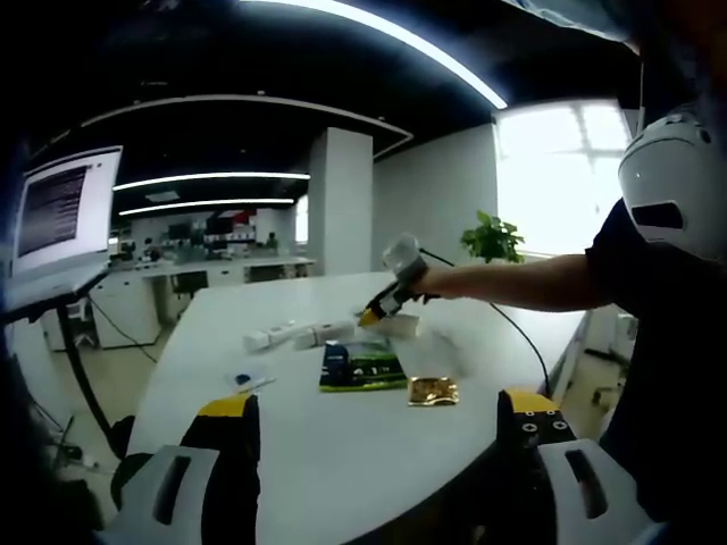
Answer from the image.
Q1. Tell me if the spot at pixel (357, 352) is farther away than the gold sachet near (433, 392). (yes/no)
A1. yes

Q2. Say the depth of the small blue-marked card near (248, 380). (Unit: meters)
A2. Roughly 0.289 m.

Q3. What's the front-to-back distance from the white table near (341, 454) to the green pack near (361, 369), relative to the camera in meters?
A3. My estimate is 0.158 m.

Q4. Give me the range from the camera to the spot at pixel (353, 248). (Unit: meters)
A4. I'd estimate 3.138 m.

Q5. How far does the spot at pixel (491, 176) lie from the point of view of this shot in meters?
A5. Roughly 2.347 m from the viewpoint.

